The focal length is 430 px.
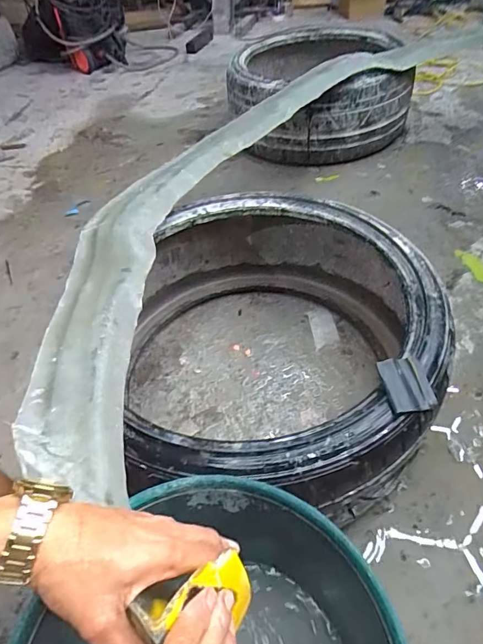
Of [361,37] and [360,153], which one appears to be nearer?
[360,153]

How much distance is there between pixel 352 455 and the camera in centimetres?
51.1

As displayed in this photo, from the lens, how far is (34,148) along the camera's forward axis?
6.138 feet

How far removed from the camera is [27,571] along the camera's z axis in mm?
255

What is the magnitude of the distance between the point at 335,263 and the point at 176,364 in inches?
16.53

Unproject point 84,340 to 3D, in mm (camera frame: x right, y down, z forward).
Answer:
(-208, 24, 572)

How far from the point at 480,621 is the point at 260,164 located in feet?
4.533

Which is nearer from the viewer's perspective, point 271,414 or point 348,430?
point 348,430

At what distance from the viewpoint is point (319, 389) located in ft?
2.834

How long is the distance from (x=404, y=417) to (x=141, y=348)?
23.74 inches

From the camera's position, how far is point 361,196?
1.331 meters

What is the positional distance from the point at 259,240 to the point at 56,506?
81.5cm

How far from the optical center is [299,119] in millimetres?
1343

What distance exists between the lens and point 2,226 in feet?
4.545

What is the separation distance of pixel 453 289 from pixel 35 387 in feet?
2.990

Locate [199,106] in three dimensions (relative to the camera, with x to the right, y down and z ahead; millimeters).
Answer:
(-188, -970, 1946)

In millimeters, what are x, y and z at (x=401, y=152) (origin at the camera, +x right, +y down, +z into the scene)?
(561, -591, 1504)

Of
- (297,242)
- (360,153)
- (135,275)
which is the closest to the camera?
(135,275)

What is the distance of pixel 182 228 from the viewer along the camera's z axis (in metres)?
0.885

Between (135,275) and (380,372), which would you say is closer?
(380,372)

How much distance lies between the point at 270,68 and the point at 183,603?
75.85 inches

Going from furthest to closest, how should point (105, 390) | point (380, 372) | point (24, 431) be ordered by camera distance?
point (380, 372), point (105, 390), point (24, 431)

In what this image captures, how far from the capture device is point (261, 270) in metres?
1.054
